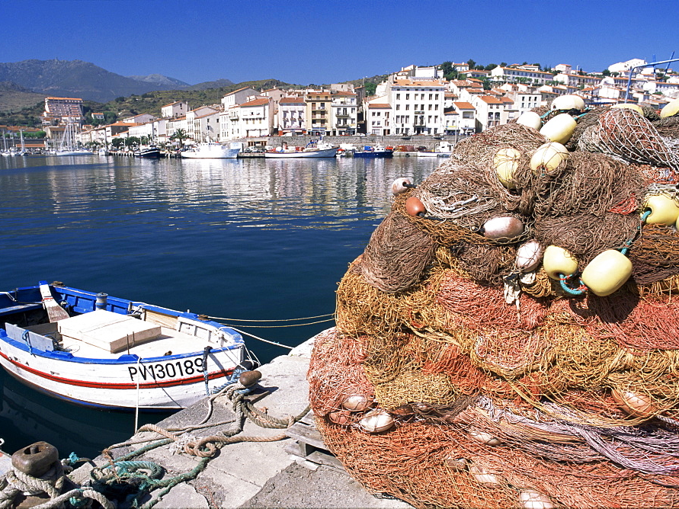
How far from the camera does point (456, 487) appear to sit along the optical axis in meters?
3.36

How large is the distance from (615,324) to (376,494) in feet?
7.06

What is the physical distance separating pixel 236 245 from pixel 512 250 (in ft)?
53.5

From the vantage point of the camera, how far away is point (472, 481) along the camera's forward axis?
11.0ft

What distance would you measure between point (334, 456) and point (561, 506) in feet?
5.83

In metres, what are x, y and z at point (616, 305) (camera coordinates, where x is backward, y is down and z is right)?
(-2.99, 0.33, 1.76)

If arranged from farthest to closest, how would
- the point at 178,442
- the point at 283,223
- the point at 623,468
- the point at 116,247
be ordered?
the point at 283,223 > the point at 116,247 > the point at 178,442 > the point at 623,468

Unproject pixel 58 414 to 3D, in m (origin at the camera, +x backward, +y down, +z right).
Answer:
(-8.01, 2.83, -4.96)

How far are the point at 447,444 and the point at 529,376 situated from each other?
83 cm

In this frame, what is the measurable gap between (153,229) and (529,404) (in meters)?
21.5

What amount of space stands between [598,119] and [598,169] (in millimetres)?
805

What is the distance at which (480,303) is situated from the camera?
3250 mm

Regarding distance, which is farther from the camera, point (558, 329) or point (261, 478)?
point (261, 478)

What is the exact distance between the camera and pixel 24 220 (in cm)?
2431

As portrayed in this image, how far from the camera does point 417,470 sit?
3.49 metres

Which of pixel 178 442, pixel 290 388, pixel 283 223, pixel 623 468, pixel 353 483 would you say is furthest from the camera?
pixel 283 223

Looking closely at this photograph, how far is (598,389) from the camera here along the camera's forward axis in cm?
299

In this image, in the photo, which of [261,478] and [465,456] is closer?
[465,456]

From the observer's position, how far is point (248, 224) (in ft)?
76.0

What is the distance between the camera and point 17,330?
28.1 feet

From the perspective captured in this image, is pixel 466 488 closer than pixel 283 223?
Yes

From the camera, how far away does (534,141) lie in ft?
11.5

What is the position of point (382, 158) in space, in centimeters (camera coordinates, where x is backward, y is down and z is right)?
(-7871, -1621, 719)
